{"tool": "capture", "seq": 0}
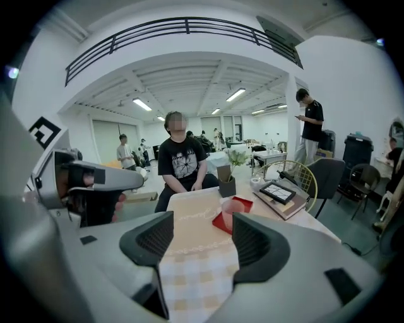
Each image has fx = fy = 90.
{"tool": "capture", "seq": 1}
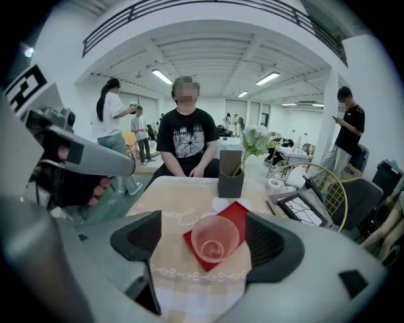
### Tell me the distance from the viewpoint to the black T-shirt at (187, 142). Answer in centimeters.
69.4 cm

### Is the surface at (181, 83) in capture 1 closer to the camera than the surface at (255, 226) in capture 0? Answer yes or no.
no

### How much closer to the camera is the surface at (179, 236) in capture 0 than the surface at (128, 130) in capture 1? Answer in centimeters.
264.2 cm

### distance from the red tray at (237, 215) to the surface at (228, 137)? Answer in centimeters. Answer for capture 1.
209.2 cm

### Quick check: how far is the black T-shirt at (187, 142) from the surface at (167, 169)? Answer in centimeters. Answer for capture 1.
24.4 cm

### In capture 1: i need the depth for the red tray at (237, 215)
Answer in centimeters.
25.5 cm

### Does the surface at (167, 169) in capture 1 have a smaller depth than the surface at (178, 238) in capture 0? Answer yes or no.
no

